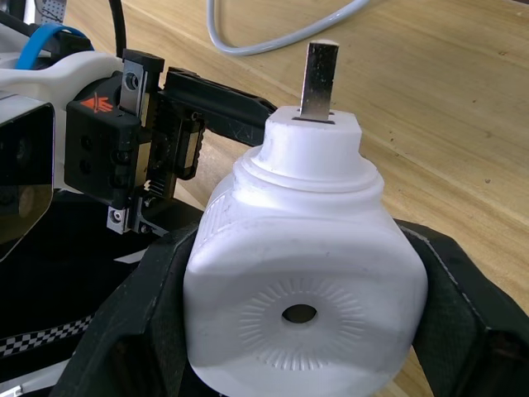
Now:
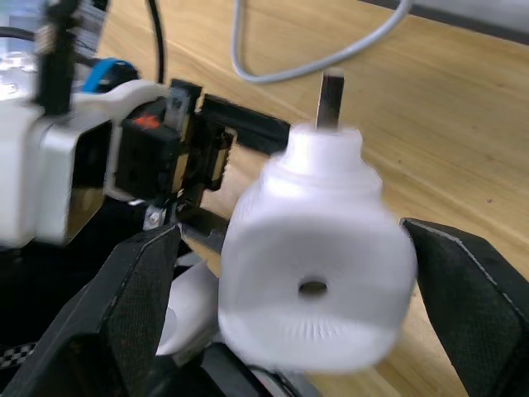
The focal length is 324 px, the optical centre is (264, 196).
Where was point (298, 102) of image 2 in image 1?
[282, 75]
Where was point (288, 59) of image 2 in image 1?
[269, 28]
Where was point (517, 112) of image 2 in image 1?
[521, 84]
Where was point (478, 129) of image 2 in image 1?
[478, 103]
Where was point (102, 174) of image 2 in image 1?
[48, 169]
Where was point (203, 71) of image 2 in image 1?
[178, 43]
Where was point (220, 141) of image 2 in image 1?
[190, 124]
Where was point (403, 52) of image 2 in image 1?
[397, 17]
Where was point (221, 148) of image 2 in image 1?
[192, 131]
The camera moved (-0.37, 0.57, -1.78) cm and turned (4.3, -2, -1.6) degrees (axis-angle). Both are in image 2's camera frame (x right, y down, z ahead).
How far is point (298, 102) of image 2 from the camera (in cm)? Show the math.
In image 1: (282, 75)
Lens distortion: small
Without the rotation = (282, 75) rotated by (-4.3, 2, 1.6) degrees = (296, 102)
Shift in x = 296 - 298 = -2 px, too small to triangulate
Estimated depth ~ 27.9 cm
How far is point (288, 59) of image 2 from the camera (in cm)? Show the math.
In image 1: (269, 28)
Lens distortion: small
Without the rotation = (269, 28) rotated by (-4.3, 2, 1.6) degrees = (284, 58)
Shift in x = 284 - 288 = -4 px, too small to triangulate
Estimated depth ~ 28.3 cm
